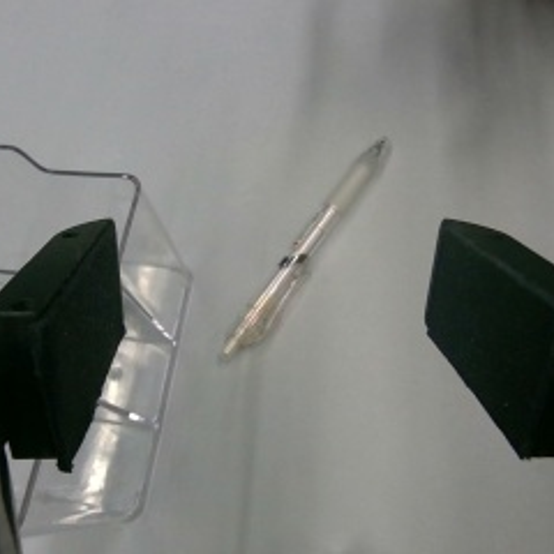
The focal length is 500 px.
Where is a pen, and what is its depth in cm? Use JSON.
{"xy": [259, 319], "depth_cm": 25.6}
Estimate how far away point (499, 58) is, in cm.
29.5
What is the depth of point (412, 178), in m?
0.27
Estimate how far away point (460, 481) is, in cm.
21.3
